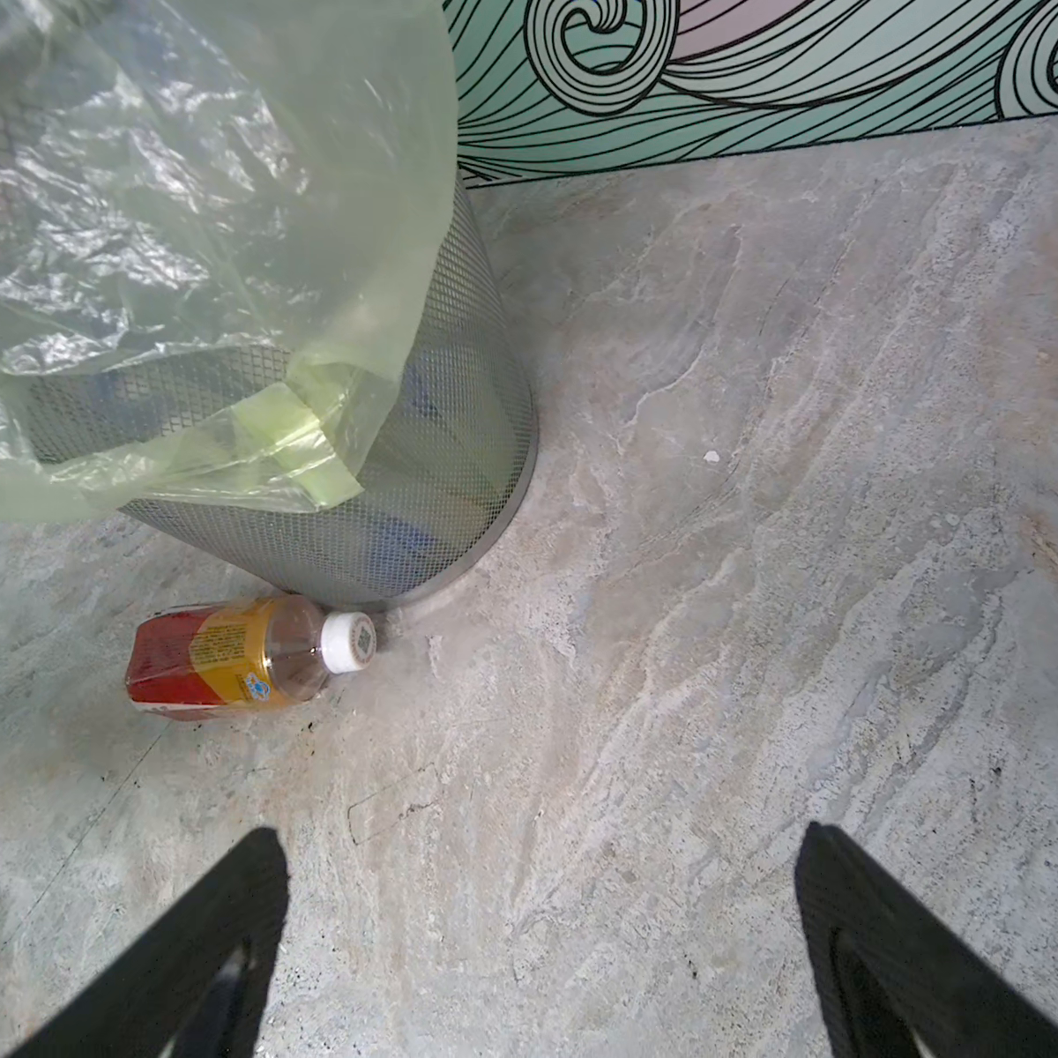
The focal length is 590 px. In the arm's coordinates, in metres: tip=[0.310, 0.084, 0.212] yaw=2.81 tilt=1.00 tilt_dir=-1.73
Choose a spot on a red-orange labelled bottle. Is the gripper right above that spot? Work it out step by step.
Red-orange labelled bottle: at (225, 654)
Where the gripper would land: (643, 877)
Error right in the image ≈ -0.208 m
Error up in the image ≈ 0.094 m
Image right, in the arm's axes = (cos(yaw), sin(yaw)) = (cos(2.81), sin(2.81)) = (-0.946, 0.326)
Image up, in the arm's axes = (-sin(yaw), cos(yaw)) = (-0.326, -0.946)
Move = error right × image right + error up × image up = -0.208 × (-0.946, 0.326) + 0.094 × (-0.326, -0.946) = (0.166, -0.157) m
Target = tip + move = (0.310, 0.084) + (0.166, -0.157) = (0.476, -0.073) m
Length of the move = √(0.166² + (-0.157)²) = 0.228 m
Lined up (within 0.02 m)? 0.228 ≥ 0.02, so no
